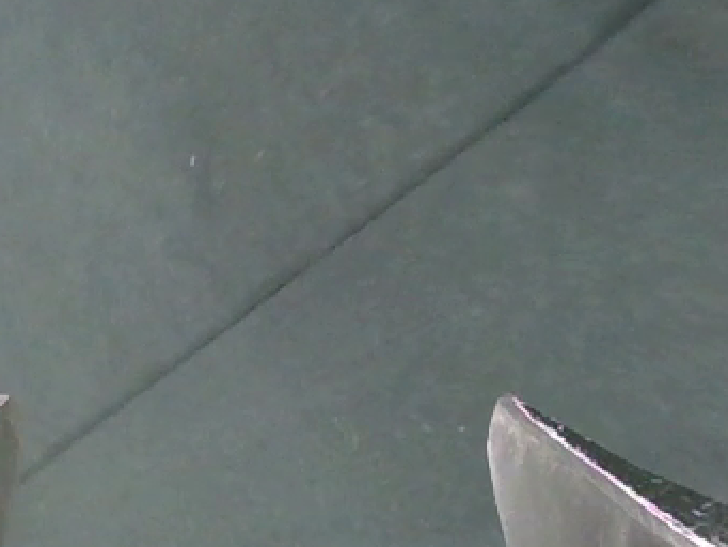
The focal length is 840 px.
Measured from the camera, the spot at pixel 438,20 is 9.4 in away.
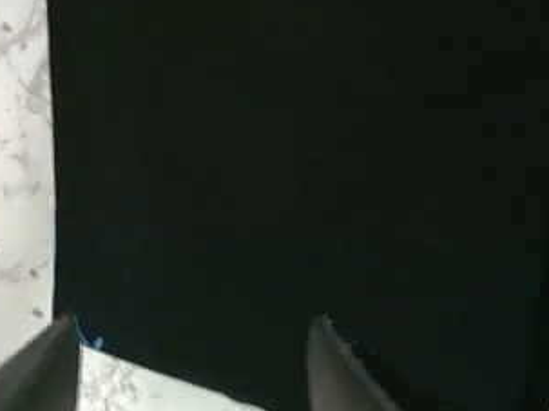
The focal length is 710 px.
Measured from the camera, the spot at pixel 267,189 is 11.8 in away.
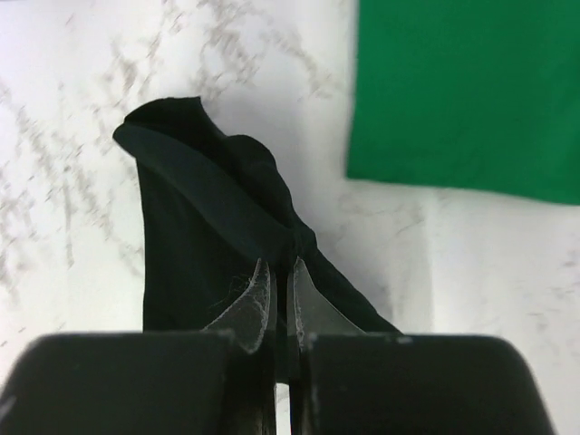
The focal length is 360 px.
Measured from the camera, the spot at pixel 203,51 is 13.7 in away.
